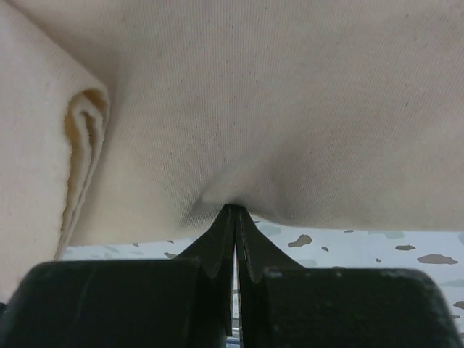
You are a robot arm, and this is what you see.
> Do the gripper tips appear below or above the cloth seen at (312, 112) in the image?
The gripper tips appear below the cloth seen at (312, 112) in the image.
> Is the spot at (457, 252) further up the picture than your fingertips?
No.
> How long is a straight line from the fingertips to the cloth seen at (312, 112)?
The cloth seen at (312, 112) is 67 millimetres away.
